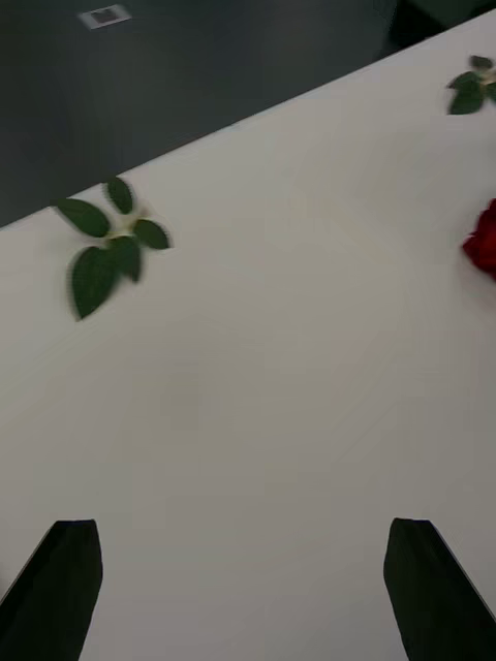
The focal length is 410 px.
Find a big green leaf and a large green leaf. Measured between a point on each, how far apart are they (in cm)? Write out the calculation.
Big green leaf: at (83, 217), depth ≈ 39.8 cm
Large green leaf: at (152, 234), depth ≈ 41.9 cm
Gap across the image ≈ 6.5 cm
Depth gap = 41.9 − 39.8 = 2.1 cm
Straight-line distance = √(gap across the image² + depth gap²) = √(6.5² + 2.1²) = 6.8 cm
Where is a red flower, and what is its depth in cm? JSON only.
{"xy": [481, 246], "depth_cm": 40.3}
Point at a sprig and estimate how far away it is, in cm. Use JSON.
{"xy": [93, 276], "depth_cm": 38.6}
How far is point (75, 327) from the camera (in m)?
0.371
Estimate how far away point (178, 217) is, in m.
0.438
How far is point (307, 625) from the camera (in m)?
0.278
